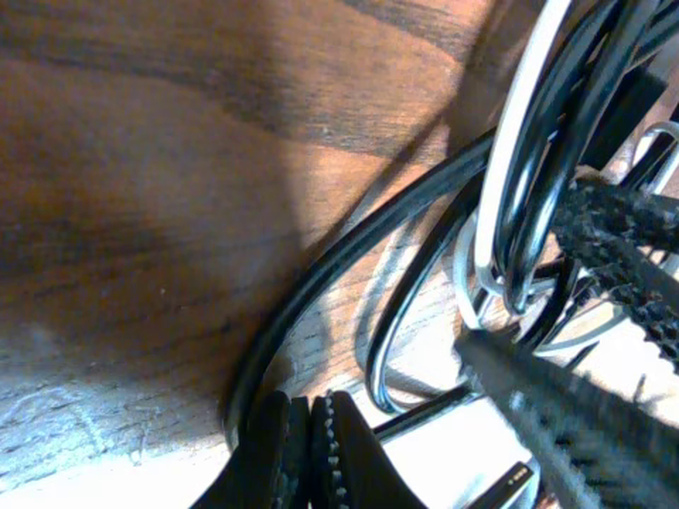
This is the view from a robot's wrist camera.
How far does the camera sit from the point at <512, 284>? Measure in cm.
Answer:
10.0
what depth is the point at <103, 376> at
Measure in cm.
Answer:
6.1
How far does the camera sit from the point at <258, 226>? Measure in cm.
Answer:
6.5
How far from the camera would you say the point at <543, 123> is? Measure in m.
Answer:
0.083
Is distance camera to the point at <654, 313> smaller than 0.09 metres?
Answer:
No.
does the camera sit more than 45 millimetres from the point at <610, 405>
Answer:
Yes.
